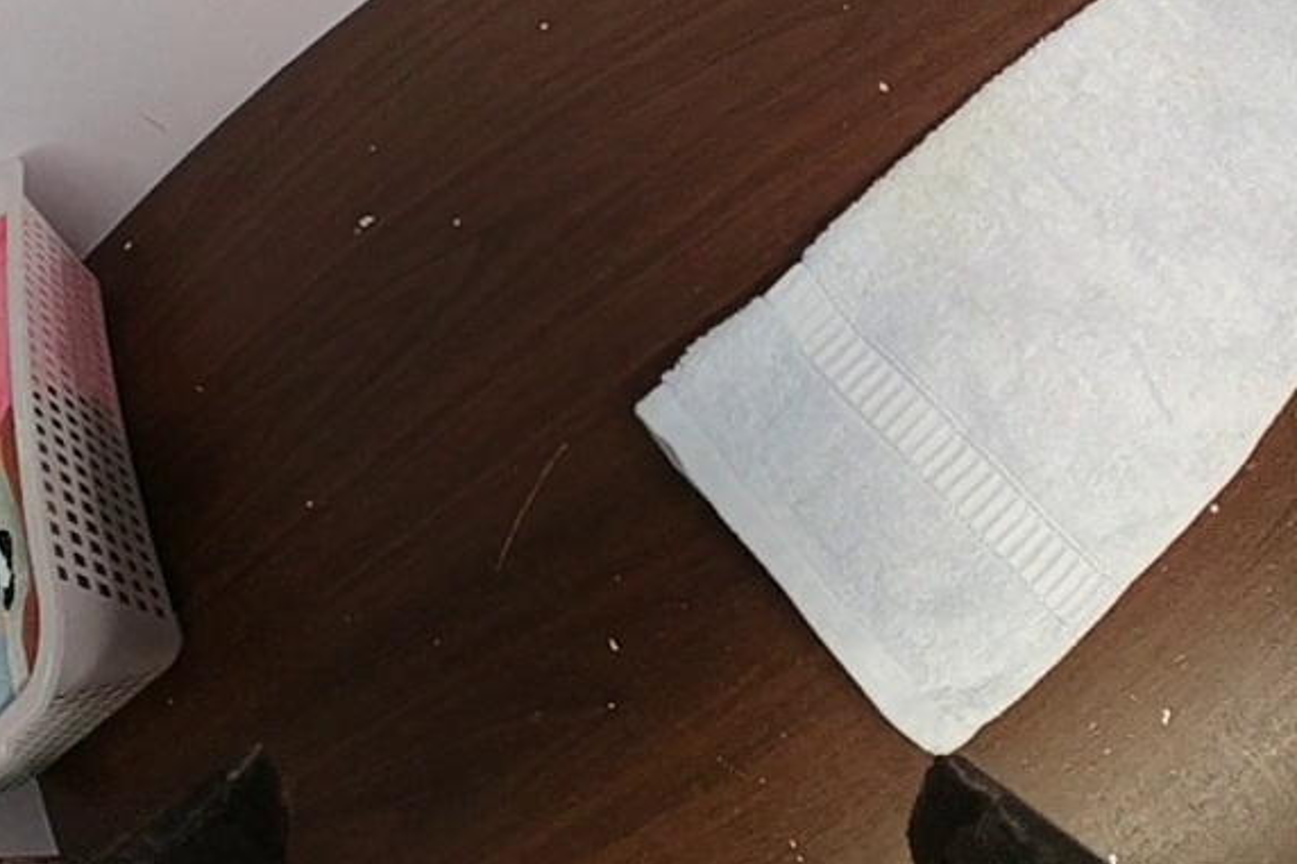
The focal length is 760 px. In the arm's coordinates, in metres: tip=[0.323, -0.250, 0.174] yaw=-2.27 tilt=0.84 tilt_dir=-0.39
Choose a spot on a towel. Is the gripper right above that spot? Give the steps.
Towel: pixel (1021, 363)
Spot straight below the gripper: (754, 737)
Error right in the picture ≈ 0.103 m
Error up in the picture ≈ 0.117 m
Picture right, in the arm's axes = (cos(yaw), sin(yaw)) = (cos(-2.27), sin(-2.27)) = (-0.644, -0.765)
Picture up, in the arm's axes = (-sin(yaw), cos(yaw)) = (0.765, -0.644)
Move = error right * picture right + error up * picture up = 0.103 * (-0.644, -0.765) + 0.117 * (0.765, -0.644) = (0.023, -0.154) m
Goal = tip + move = (0.323, -0.250) + (0.023, -0.154) = (0.346, -0.404) m
Length of the move = sqrt(0.023^2 + (-0.154)^2) = 0.156 m
Lined up (within 0.02 m)? 0.156 >= 0.02, so no
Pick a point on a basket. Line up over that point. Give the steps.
Basket: pixel (109, 629)
Spot straight below the gripper: (754, 737)
Error right in the picture ≈ -0.247 m
Error up in the picture ≈ 0.028 m
Picture right, in the arm's axes = (cos(yaw), sin(yaw)) = (cos(-2.27), sin(-2.27)) = (-0.644, -0.765)
Picture up, in the arm's axes = (-sin(yaw), cos(yaw)) = (0.765, -0.644)
Move = error right * picture right + error up * picture up = -0.247 * (-0.644, -0.765) + 0.028 * (0.765, -0.644) = (0.180, 0.171) m
Goal = tip + move = (0.323, -0.250) + (0.180, 0.171) = (0.503, -0.079) m
Length of the move = sqrt(0.180^2 + 0.171^2) = 0.248 m
Lined up before the move (within 0.02 m)? 0.248 >= 0.02, so no
